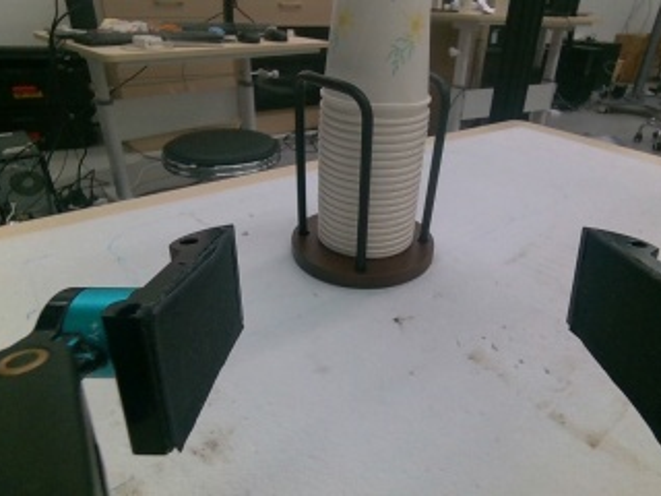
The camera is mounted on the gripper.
1. please estimate depth for the spot at [593, 187]
Answer in cm. No need to be exact. Just the number.
47
2. How far away from the viewer does the spot at [480, 428] sit in cm? No need to be exact. Just the number.
20
3. What is the range offset of the spot at [633, 129] behind the spot at [333, 273] in cm? No need to be exact. Just the number.
281
4. What's the depth to the spot at [286, 23] in cm? No need to be exact. Just the number.
247
